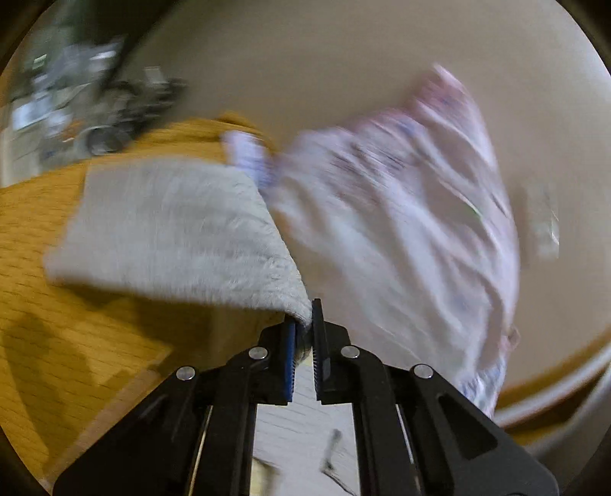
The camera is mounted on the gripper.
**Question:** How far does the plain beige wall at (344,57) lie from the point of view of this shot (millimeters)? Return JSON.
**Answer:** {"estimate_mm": 291}

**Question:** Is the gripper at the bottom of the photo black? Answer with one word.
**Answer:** Yes

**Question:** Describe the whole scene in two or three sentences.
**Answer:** A black two-fingered gripper is holding a pale grey piece of cloth above a mustard-yellow textured fabric. Beside it is a rumpled whitish fabric with pink and bluish patches, in front of a plain beige surface. Some blurry dark and clear items sit in the upper left corner.

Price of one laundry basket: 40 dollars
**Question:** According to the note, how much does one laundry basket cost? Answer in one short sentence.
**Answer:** One laundry basket costs 40 dollars.

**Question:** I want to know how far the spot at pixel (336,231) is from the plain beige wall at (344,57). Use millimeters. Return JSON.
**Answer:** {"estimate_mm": 300}

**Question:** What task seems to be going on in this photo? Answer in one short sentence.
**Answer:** The gripper seems to be picking up or moving a pale grey cloth.

